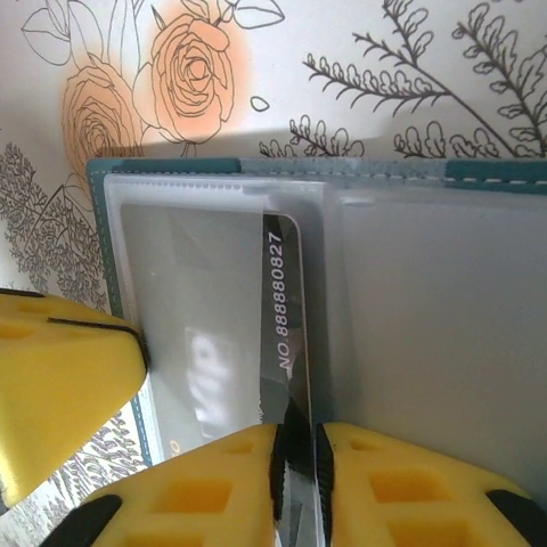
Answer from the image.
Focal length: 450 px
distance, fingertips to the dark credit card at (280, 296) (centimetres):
3.3
